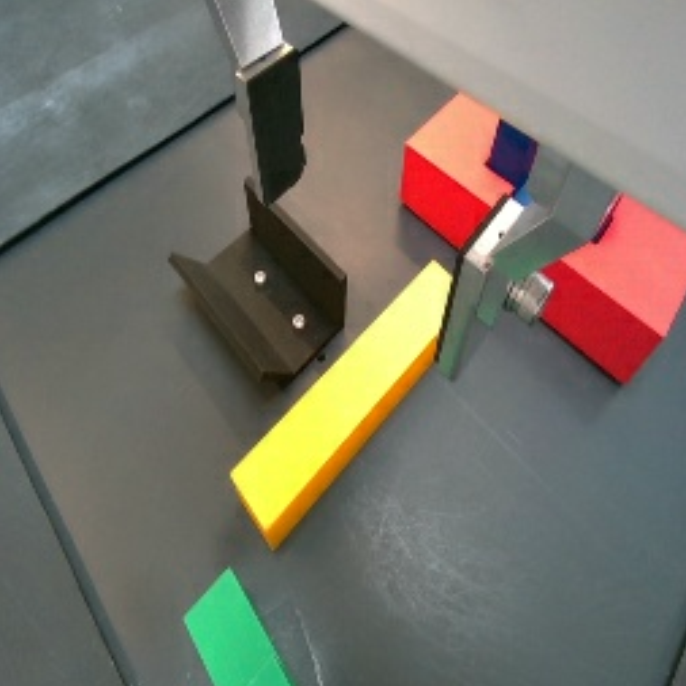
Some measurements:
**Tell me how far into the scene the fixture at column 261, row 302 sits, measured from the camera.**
around 0.359 m

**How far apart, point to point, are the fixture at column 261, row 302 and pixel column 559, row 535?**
around 0.260 m

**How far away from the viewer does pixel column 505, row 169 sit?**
around 0.356 m

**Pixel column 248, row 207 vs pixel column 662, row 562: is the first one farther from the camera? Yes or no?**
yes

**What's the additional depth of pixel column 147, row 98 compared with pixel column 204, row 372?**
around 0.107 m

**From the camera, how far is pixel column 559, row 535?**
around 0.287 m

